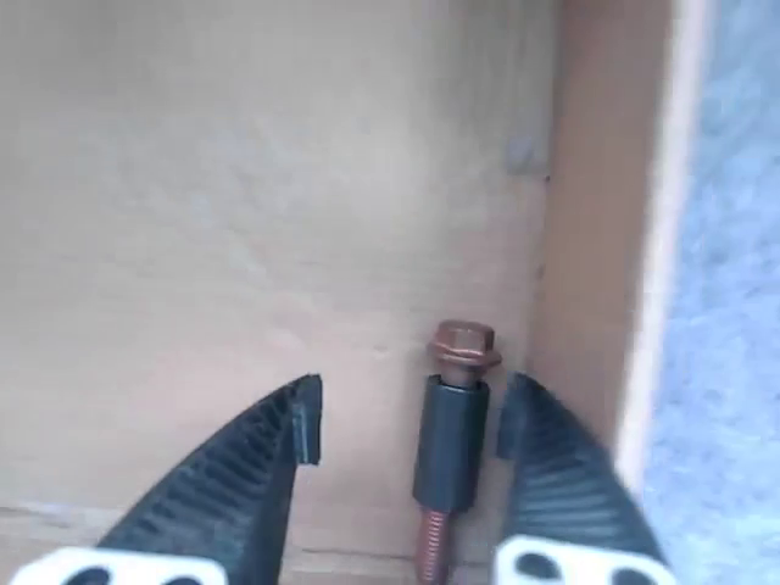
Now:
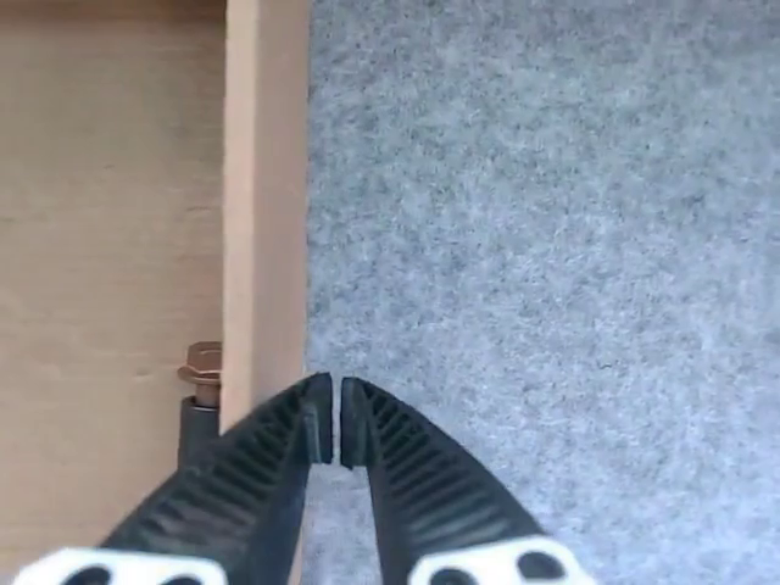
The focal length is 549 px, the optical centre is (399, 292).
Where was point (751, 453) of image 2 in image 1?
out of view
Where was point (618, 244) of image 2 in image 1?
out of view
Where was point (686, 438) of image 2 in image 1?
out of view
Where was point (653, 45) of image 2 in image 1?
out of view
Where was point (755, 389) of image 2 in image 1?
out of view
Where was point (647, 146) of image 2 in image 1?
out of view
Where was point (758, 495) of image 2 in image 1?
out of view
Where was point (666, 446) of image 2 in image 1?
out of view
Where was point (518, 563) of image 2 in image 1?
on the gripper
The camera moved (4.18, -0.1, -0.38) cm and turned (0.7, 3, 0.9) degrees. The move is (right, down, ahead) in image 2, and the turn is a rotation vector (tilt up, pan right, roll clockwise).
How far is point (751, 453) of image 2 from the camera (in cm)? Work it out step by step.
In image 1: out of view, so can't triangulate
Estimated depth ≈ 16.6 cm
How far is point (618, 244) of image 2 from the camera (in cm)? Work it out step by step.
In image 1: out of view, so can't triangulate
Estimated depth ≈ 16.5 cm
